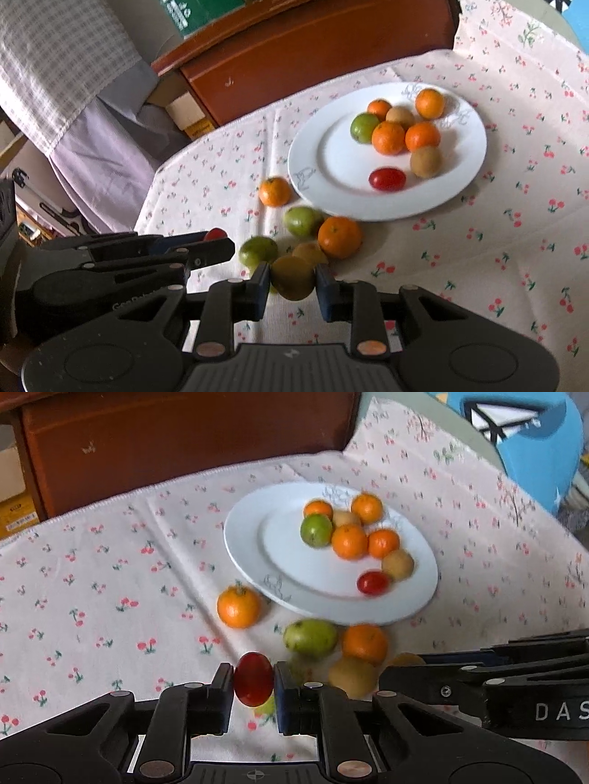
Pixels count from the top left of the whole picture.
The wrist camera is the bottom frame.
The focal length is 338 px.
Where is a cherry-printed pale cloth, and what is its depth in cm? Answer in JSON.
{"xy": [76, 594], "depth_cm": 25.2}
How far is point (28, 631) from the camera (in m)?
0.220
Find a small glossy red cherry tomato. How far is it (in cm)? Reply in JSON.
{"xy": [254, 679], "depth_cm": 14.0}
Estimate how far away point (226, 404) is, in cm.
34.2
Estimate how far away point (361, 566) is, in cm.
29.5
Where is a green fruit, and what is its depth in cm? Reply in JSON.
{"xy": [310, 637], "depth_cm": 21.7}
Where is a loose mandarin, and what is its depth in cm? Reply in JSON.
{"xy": [239, 606], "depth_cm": 23.0}
